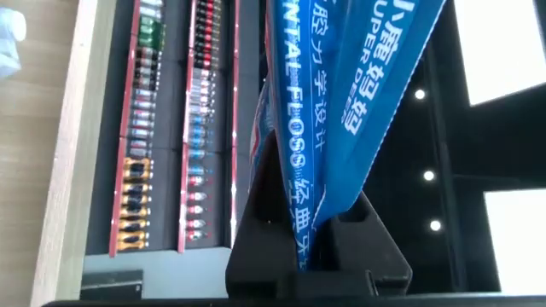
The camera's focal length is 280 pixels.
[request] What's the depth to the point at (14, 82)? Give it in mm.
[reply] The point at (14, 82) sits about 548mm away.
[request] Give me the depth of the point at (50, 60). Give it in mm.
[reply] That's 586mm.
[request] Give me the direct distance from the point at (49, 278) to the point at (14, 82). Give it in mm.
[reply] About 421mm.
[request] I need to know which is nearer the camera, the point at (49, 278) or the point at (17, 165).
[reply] The point at (49, 278) is closest.
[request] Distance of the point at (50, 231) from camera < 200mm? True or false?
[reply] False
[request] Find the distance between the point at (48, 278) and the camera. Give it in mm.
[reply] Estimated at 356mm.
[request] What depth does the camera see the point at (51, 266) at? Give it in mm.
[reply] Depth: 358mm.
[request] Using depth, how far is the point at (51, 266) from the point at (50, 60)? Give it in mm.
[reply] They're about 450mm apart.
